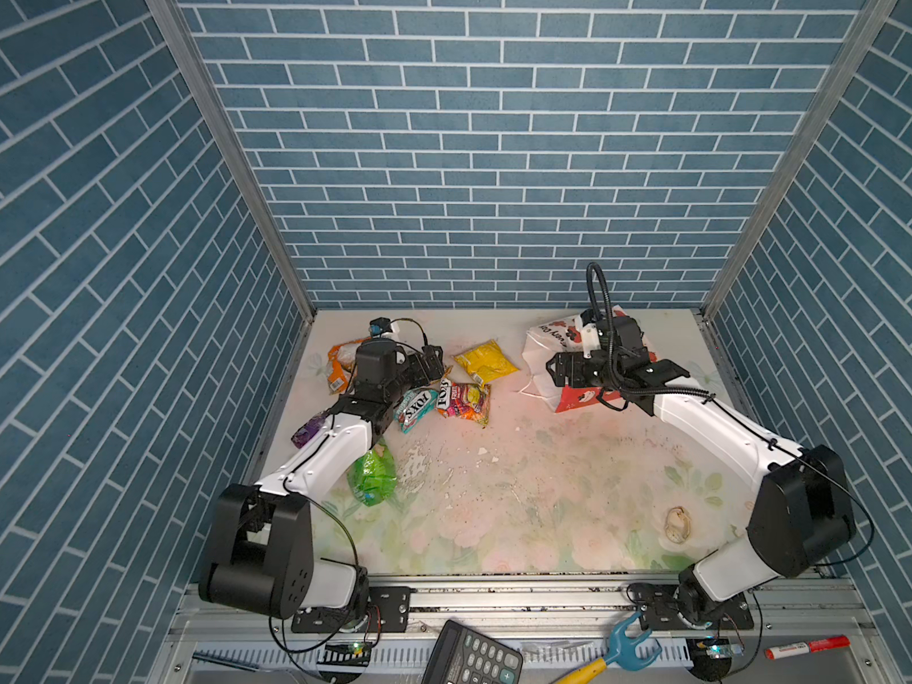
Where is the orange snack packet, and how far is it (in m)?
(346, 352), 1.074 m
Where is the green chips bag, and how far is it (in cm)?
(376, 470), 80.5 cm
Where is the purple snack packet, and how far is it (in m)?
(305, 432), 0.928 m
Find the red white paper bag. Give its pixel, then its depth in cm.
(546, 338), 98.1 cm
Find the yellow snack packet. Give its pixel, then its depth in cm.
(487, 360), 108.6 cm
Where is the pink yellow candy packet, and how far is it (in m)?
(471, 400), 0.971 m
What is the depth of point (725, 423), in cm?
52.7
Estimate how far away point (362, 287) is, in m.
1.232
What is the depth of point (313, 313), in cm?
128.4
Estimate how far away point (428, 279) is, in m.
1.206
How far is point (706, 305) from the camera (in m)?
1.270
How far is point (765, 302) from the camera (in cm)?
103.9
